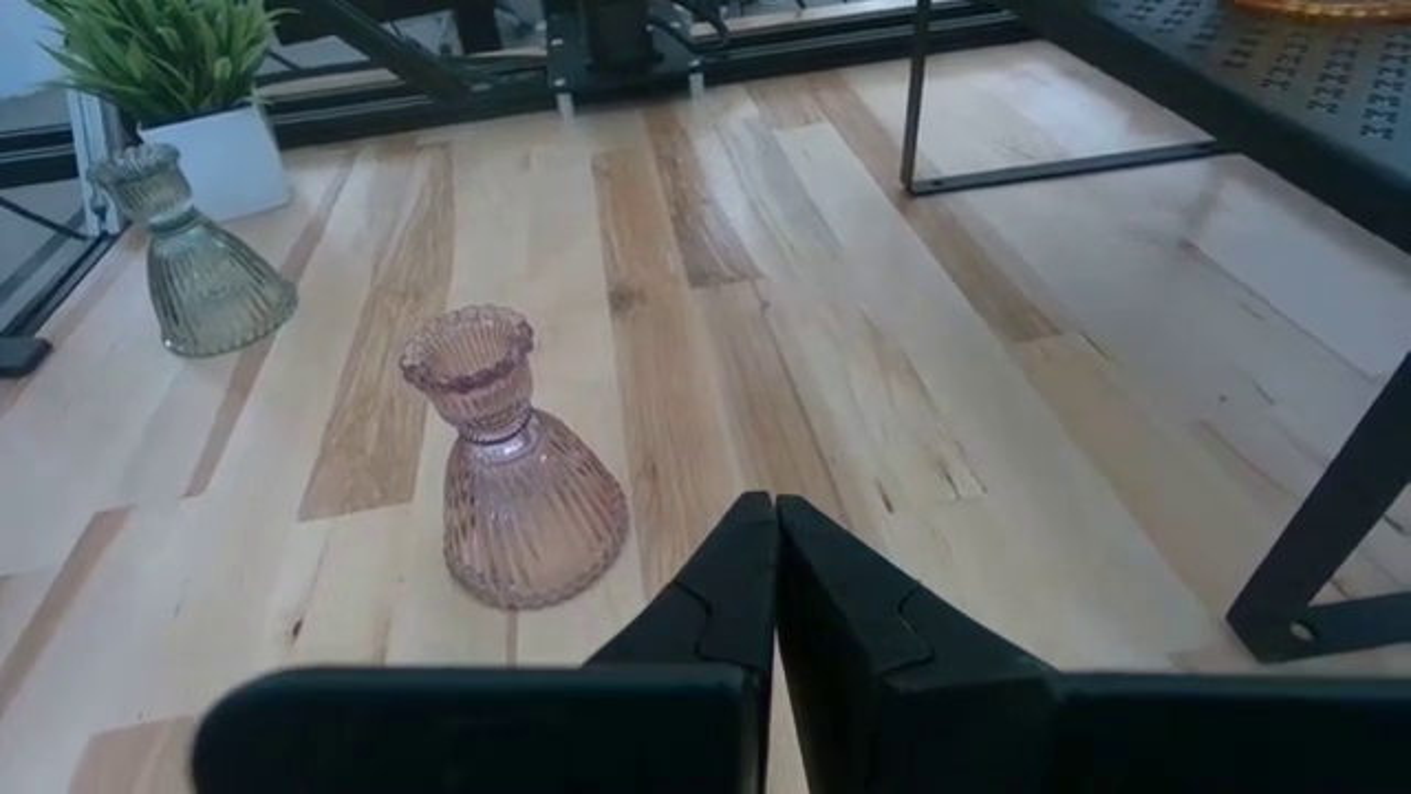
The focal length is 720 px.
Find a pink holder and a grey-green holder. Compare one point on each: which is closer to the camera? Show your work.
Pink holder: at (519, 477), depth ≈ 23.2 cm
Grey-green holder: at (197, 252), depth ≈ 35.4 cm
Depths: 23.2 < 35.4
Closer to the camera: pink holder
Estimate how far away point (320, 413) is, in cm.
32.4
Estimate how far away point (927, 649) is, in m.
0.060
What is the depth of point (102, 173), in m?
0.329
